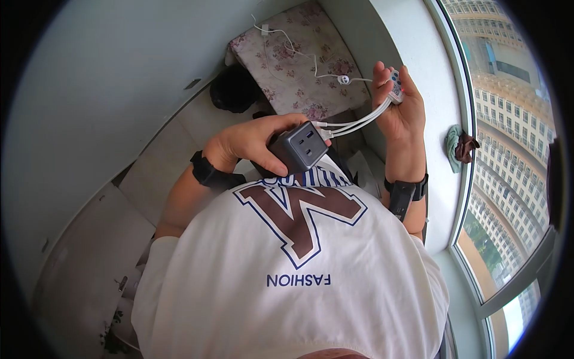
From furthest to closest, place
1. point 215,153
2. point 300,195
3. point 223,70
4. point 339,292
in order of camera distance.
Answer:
point 223,70, point 215,153, point 300,195, point 339,292

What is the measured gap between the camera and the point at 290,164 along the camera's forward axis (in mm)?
242

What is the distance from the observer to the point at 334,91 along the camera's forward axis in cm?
64.1

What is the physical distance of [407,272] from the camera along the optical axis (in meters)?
0.154

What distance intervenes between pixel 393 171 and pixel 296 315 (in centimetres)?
23.2

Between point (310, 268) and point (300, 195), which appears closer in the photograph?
point (310, 268)

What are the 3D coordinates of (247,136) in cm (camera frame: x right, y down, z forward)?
(-4.5, -6.5, 23.4)

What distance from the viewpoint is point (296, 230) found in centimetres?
19.2

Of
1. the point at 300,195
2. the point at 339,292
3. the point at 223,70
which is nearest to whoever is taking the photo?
the point at 339,292

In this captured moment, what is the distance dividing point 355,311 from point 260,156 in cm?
20.9

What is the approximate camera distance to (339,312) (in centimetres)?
13.9

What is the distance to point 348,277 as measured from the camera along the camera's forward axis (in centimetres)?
16.5

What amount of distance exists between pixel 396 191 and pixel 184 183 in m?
0.323

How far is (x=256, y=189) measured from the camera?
0.755ft

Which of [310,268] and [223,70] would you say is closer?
[310,268]

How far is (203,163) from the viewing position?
264mm

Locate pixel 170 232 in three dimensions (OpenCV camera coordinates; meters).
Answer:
(-0.194, 0.080, 0.269)

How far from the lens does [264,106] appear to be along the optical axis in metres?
1.039

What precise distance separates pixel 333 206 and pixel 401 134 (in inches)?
5.53

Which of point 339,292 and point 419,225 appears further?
point 419,225

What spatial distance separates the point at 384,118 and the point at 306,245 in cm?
19.9

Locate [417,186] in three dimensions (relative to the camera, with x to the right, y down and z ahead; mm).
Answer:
(210, 0, 227)

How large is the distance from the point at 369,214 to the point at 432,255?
787mm
